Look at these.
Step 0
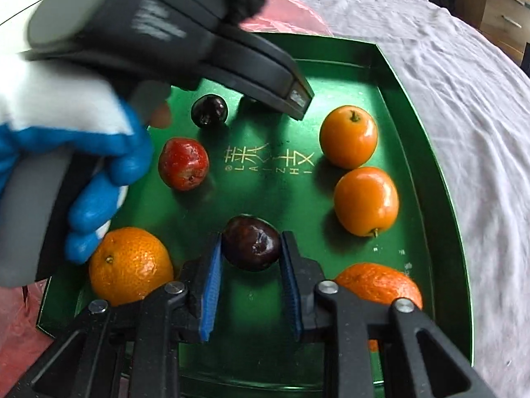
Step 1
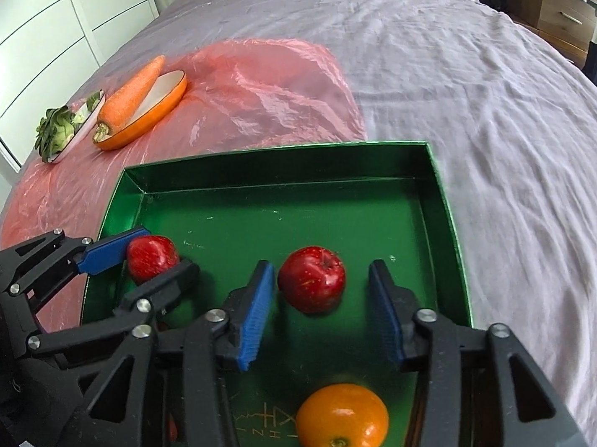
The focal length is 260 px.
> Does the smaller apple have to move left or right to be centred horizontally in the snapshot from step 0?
Right
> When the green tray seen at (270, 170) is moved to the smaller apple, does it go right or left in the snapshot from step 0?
Left
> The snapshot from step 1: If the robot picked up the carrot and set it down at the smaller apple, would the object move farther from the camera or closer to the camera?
Closer
